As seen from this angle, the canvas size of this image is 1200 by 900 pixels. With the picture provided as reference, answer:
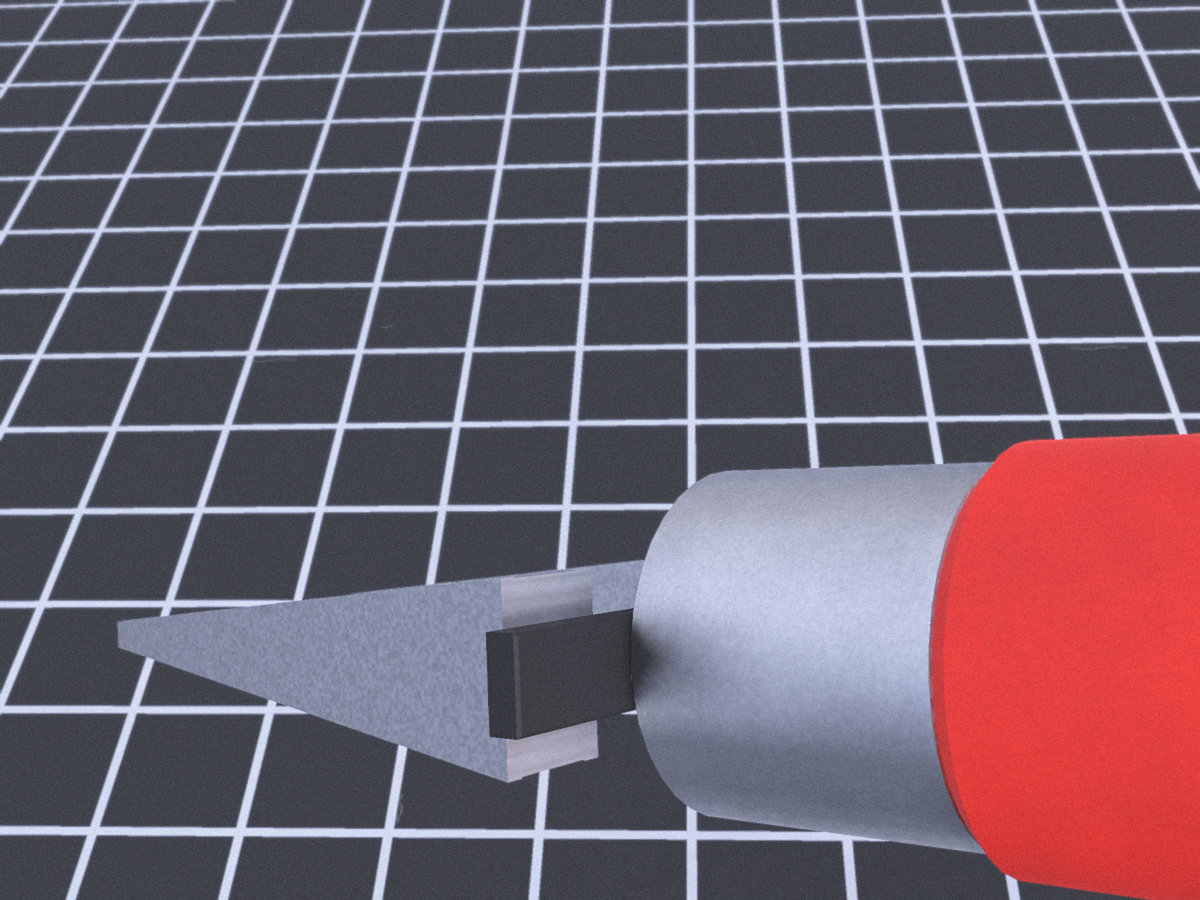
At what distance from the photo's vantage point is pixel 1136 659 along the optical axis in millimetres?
176

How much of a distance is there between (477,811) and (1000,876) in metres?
0.178

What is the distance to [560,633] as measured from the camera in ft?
0.696

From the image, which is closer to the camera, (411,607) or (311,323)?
(411,607)

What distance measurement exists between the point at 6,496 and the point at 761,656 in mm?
527

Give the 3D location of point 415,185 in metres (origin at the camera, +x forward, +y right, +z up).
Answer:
(0.817, -0.100, 0.144)

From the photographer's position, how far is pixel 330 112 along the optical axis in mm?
879

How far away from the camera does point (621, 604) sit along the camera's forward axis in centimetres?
29.6

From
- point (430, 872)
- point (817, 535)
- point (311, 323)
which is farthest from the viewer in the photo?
point (311, 323)

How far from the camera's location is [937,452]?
2.110ft

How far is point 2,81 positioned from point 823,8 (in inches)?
20.08

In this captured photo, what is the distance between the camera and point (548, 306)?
73.2cm

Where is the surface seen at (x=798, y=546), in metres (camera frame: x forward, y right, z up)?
(0.213, 0.028, -0.014)

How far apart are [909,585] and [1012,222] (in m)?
0.602

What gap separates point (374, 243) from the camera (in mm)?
779

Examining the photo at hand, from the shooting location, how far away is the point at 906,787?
20.1cm

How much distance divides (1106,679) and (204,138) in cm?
77.3

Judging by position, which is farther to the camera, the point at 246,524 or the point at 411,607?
the point at 246,524

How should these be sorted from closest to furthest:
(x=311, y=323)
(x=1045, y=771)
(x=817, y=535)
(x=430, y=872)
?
(x=1045, y=771) < (x=817, y=535) < (x=430, y=872) < (x=311, y=323)

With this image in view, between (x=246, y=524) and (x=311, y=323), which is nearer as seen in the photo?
(x=246, y=524)

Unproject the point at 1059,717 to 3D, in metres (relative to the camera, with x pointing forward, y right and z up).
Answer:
(0.181, 0.055, -0.032)

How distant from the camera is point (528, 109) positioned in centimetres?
86.9

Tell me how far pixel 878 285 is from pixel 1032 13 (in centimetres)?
29.4
